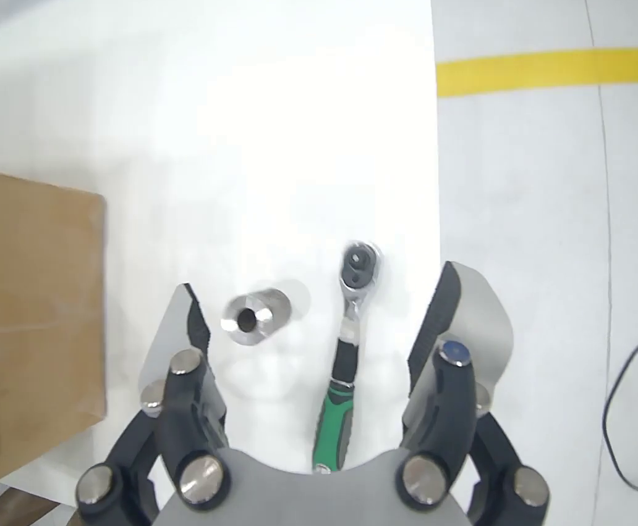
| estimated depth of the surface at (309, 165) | 10.0 inches |
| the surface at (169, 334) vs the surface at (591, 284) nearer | the surface at (169, 334) |
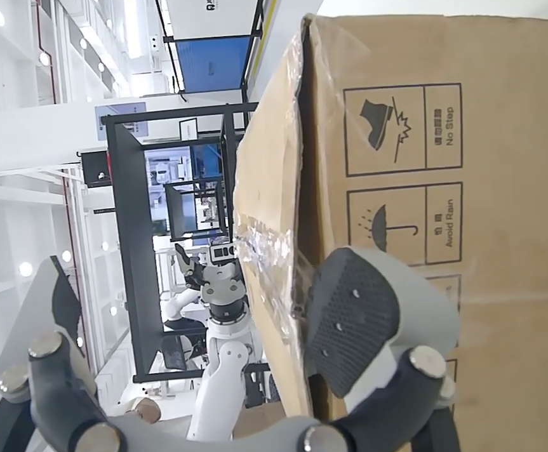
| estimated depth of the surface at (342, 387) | 3.6 inches |
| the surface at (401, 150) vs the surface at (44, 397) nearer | the surface at (44, 397) |
